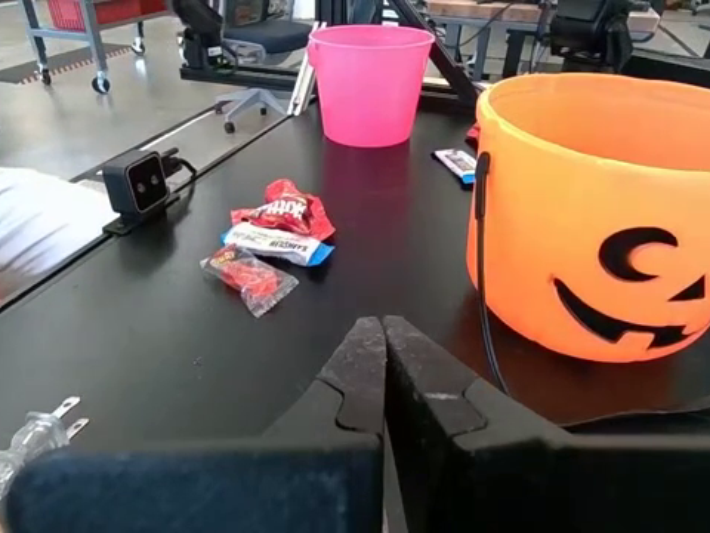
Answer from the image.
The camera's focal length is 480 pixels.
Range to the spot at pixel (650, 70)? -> 92 inches
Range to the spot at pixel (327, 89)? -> 22 inches
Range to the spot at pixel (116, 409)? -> 10 inches
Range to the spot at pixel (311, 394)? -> 3 inches
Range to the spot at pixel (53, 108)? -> 129 inches
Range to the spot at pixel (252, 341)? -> 12 inches
